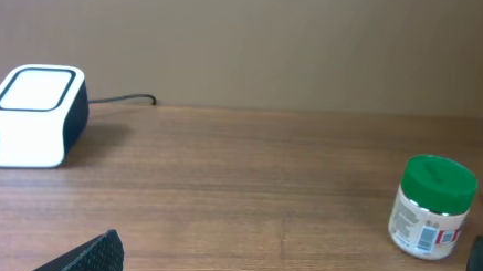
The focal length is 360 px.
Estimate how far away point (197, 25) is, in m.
0.56
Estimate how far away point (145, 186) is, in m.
0.41
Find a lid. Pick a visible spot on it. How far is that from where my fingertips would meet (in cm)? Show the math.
Where the fingertips would meet: pixel (294, 252), depth ≈ 9.5 cm
Lid: pixel (439, 184), depth ≈ 33.1 cm
Ahead = object depth - fingertip depth = 33.1 - 9.5 = 23.6 cm
Right of the fingertips ≈ 13.4 cm
Down from the fingertips ≈ 2.4 cm
Straight-line distance = √(ahead² + right² + down²) = √(23.6² + 13.4² + 2.4²) = 27.2 cm
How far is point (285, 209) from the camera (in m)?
0.40
